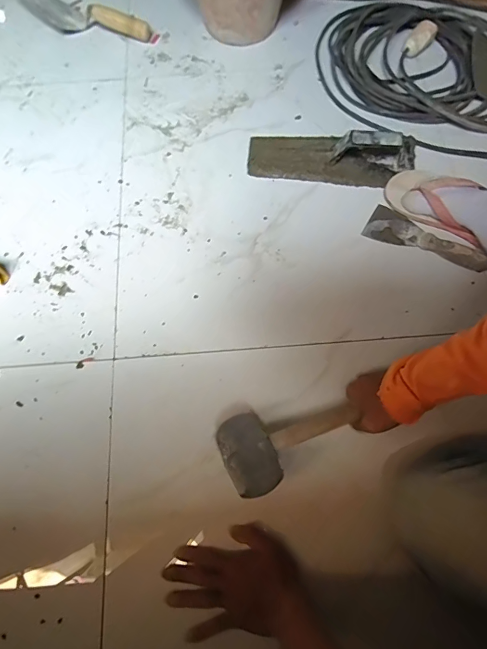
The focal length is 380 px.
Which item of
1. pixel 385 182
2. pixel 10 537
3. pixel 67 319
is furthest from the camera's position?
pixel 385 182

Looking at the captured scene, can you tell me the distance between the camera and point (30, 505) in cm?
50.7

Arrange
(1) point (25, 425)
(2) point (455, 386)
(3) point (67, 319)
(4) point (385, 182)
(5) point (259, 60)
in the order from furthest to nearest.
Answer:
1. (5) point (259, 60)
2. (4) point (385, 182)
3. (3) point (67, 319)
4. (1) point (25, 425)
5. (2) point (455, 386)

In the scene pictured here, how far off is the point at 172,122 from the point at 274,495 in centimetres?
71.1

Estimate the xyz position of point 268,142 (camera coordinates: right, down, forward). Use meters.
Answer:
(0.047, -0.343, 0.739)

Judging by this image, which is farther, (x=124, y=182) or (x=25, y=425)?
(x=124, y=182)

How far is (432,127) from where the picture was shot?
0.755m

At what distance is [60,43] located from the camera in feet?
2.866

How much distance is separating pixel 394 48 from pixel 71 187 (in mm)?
736

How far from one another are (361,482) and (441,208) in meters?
0.451

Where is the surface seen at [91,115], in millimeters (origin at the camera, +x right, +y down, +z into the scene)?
(-306, -419, 792)

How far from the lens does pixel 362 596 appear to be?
462mm

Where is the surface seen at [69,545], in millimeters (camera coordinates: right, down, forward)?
(-225, 288, 480)

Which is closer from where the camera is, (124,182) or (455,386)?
(455,386)

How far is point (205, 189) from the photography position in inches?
27.66

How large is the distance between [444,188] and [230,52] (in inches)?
21.60

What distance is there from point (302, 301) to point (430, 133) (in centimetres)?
45.7

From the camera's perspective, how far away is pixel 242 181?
27.84 inches

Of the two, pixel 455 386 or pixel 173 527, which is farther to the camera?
pixel 173 527

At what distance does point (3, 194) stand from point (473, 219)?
0.817 meters

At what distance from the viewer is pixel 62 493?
0.512m

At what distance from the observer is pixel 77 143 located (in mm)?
760

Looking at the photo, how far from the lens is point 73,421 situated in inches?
21.55
